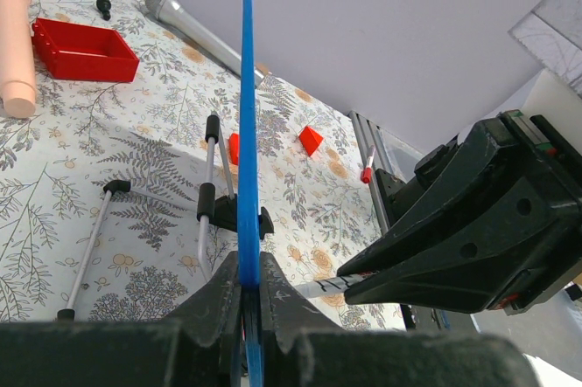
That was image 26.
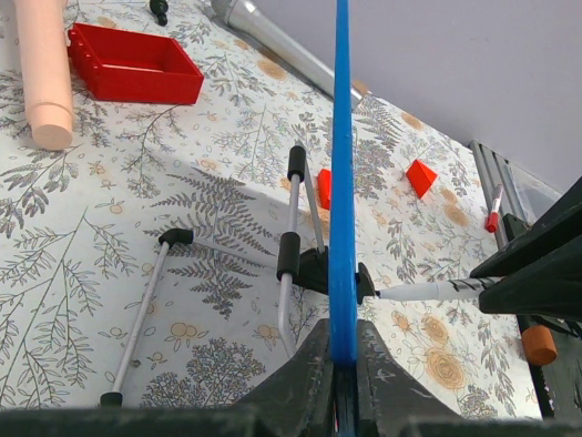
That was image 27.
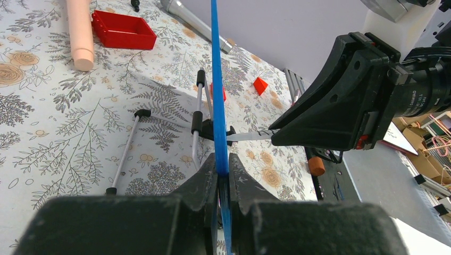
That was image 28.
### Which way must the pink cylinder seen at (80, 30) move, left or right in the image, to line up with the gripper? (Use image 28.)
Right

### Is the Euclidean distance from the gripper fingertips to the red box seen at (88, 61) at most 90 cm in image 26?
Yes

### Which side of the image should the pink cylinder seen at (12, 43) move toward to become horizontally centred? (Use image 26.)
Right

